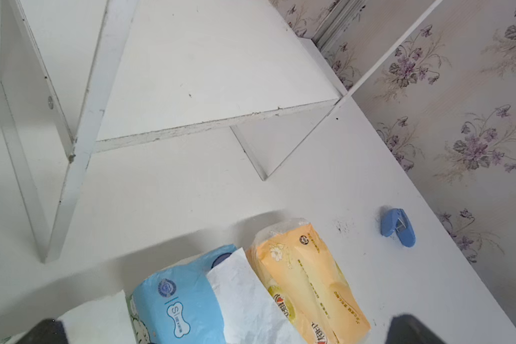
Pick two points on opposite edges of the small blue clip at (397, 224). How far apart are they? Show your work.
Actual size ≈ 5.7 cm
Opposite edges: (382, 217), (414, 233)
Size in pixels = √((414 - 382)² + (233 - 217)²) = 36 px
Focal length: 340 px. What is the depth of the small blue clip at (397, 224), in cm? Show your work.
Depth = focal length · actual size / size in pixels = 340 · 5.7 / 36 = 53.8 cm
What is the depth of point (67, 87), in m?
0.204
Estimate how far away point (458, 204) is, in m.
0.695
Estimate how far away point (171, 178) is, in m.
0.406
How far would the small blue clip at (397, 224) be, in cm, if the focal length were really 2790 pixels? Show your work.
Depth = focal length · actual size / size in pixels = 2790 · 5.7 / 36 = 441.8 cm
